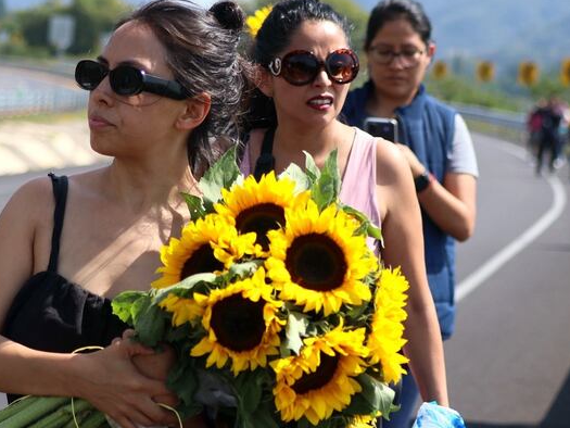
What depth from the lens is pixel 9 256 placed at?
2886mm

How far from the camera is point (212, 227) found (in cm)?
279

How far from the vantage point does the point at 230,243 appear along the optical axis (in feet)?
9.08

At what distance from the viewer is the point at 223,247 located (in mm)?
2761

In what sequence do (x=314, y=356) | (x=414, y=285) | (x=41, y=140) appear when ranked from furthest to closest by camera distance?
1. (x=41, y=140)
2. (x=414, y=285)
3. (x=314, y=356)

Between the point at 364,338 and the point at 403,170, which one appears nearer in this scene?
the point at 364,338

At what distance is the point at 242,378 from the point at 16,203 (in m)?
0.64

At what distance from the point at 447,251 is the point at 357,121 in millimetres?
614

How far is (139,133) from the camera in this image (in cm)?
308

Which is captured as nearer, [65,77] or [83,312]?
[83,312]

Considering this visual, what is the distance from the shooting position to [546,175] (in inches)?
1292

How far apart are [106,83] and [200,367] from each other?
2.30 ft

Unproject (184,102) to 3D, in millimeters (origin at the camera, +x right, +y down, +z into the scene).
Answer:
(-233, -257, 3117)

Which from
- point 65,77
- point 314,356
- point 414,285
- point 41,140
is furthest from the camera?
point 65,77

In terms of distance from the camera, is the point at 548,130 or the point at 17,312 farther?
the point at 548,130

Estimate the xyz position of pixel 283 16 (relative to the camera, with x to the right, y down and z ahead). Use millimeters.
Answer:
(-3, -562, 3841)

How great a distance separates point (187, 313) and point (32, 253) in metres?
0.44

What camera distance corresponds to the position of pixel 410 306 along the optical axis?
3686 millimetres

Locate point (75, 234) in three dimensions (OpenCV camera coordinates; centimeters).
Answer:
(-46, 4, 297)

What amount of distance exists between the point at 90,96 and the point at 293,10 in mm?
911

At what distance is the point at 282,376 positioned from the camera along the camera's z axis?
2.71 m

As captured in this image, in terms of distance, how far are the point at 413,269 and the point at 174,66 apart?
969 mm

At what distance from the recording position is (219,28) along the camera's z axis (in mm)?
3194
